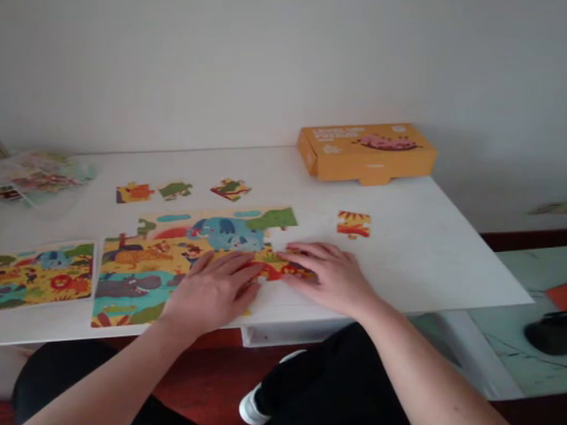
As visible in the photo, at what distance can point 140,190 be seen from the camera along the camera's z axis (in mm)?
574

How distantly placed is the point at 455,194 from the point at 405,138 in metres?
0.543

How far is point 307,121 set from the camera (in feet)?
2.319

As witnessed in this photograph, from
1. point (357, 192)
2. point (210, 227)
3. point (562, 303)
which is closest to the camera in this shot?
point (210, 227)

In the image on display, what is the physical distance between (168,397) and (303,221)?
0.865 metres

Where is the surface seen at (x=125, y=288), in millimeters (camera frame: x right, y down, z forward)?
(-221, 143, 440)

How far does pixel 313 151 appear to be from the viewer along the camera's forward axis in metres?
0.627

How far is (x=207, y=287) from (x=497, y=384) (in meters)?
0.643

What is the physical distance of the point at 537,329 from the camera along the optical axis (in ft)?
2.499

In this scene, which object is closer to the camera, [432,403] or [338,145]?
[432,403]

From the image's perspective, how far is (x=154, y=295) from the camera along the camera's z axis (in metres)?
0.442

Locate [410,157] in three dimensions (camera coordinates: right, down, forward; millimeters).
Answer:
(232, -138, 671)

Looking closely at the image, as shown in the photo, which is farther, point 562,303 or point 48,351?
point 562,303

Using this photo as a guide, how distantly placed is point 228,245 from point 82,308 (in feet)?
0.761

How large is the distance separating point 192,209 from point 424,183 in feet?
1.447

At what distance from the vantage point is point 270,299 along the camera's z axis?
0.473 metres

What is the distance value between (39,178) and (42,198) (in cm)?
4.8

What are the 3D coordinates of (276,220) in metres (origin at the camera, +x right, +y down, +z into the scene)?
(-0.014, 0.017, 0.569)

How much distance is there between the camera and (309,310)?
477 millimetres

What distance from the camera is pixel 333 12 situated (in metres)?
0.667

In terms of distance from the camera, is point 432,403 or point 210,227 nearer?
point 432,403

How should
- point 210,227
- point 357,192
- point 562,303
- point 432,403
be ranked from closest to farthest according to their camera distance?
point 432,403 < point 210,227 < point 357,192 < point 562,303

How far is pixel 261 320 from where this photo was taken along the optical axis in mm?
445
